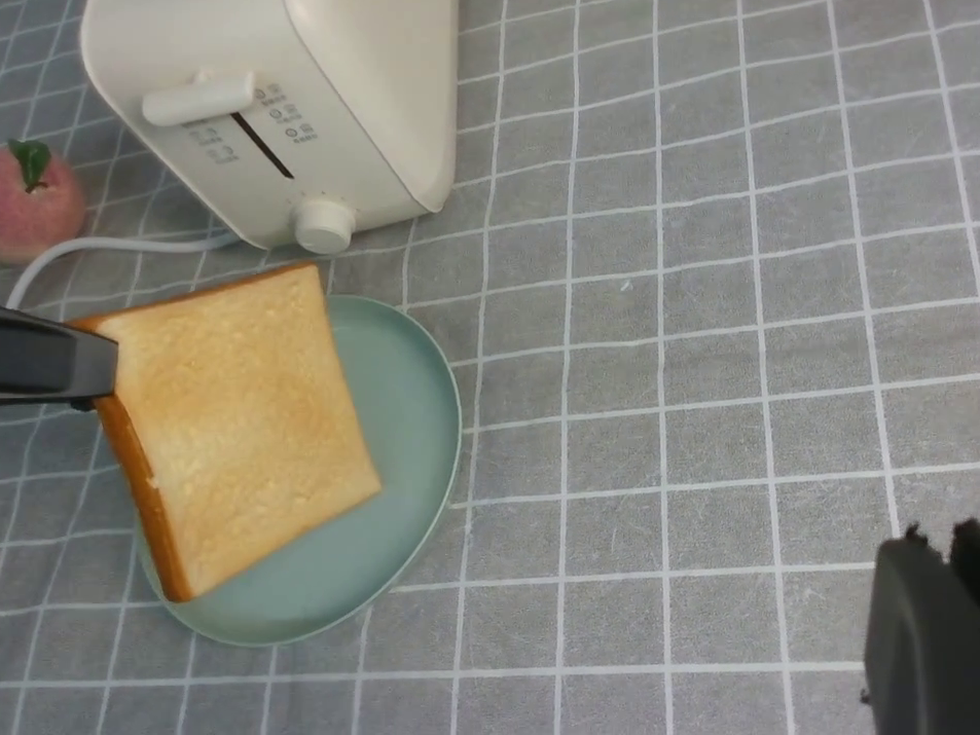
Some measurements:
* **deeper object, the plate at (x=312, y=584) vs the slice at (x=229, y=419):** The plate
